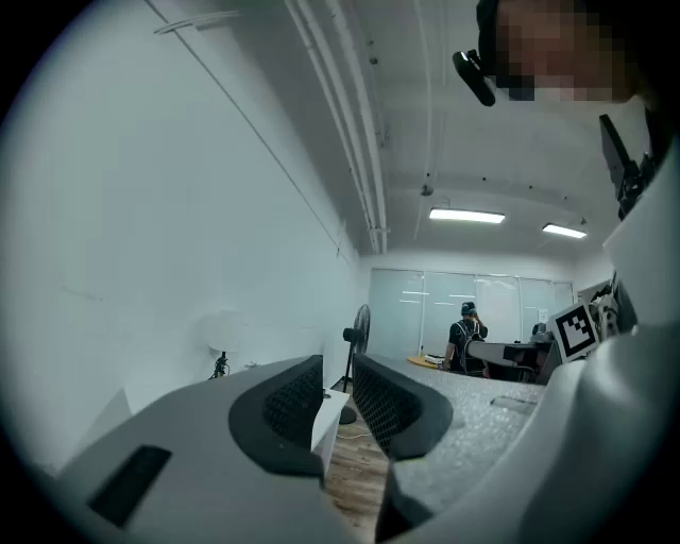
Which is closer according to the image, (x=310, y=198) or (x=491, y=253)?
(x=310, y=198)

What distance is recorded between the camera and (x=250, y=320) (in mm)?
889

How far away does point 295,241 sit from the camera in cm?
134.9

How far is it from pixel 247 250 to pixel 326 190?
1.450 m

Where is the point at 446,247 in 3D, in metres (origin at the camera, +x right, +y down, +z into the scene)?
(2.558, -0.634, 3.499)

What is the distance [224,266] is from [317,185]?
1.367 m

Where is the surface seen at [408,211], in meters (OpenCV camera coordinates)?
(1.620, -1.494, 3.621)

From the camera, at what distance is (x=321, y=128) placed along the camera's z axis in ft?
5.232

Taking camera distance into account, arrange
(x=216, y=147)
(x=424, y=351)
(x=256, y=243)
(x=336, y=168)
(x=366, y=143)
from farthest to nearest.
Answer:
(x=424, y=351) → (x=336, y=168) → (x=366, y=143) → (x=256, y=243) → (x=216, y=147)

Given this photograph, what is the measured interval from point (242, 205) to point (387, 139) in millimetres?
2519

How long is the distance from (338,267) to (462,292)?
113.74 inches

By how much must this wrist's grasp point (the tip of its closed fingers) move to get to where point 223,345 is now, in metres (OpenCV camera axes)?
(-0.531, 0.270, 0.467)

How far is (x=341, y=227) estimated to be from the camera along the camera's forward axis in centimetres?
253.7

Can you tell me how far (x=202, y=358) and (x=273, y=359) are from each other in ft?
1.928

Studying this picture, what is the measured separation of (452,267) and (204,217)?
13.828ft

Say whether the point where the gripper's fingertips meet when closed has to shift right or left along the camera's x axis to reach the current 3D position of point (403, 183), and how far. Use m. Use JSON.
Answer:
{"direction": "right", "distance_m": 1.182}

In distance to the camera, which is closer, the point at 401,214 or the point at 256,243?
the point at 256,243

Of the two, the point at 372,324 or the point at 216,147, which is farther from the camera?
the point at 372,324

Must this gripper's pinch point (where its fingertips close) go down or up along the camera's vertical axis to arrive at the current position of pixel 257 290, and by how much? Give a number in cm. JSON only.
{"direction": "down", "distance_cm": 6.1}

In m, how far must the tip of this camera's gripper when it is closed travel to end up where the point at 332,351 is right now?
2.458

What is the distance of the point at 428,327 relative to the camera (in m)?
3.069

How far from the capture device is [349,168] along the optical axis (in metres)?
2.705

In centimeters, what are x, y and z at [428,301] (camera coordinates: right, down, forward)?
(189.5, 62.4, 324.2)

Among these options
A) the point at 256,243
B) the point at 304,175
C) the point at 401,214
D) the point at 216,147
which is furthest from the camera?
the point at 401,214

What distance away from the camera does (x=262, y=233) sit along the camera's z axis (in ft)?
3.197

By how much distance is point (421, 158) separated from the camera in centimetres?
222.2

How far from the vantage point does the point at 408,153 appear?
220.3 cm
